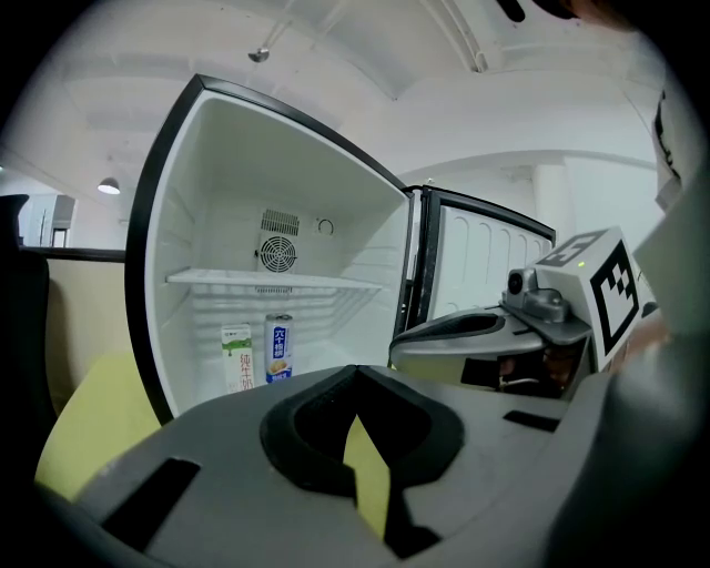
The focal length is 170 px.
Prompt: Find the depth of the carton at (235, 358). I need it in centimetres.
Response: 22.1 centimetres

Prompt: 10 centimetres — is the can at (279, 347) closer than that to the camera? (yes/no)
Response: no

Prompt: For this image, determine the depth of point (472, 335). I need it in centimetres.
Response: 10.3 centimetres

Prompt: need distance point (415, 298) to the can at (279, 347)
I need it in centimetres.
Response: 26.7 centimetres

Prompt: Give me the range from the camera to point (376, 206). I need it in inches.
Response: 14.3 inches

